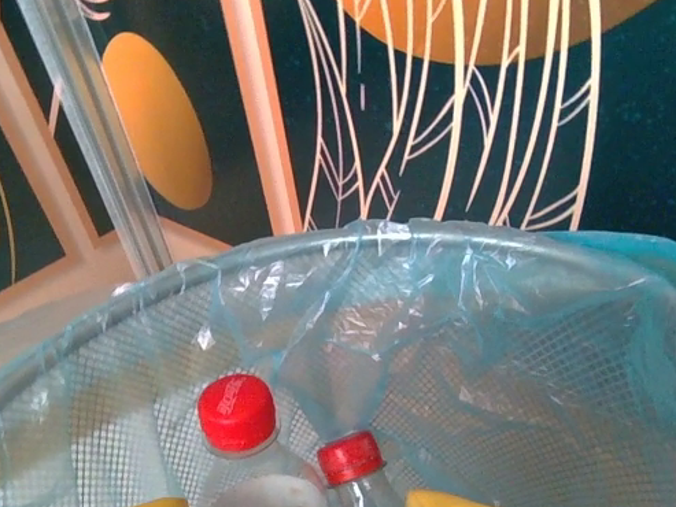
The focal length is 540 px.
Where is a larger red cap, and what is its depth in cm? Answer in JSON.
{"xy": [236, 406], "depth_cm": 20.8}
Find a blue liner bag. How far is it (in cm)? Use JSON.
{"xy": [532, 374], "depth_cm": 20.6}
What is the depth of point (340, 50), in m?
0.327
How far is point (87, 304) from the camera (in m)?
0.204
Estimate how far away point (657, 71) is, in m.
0.220
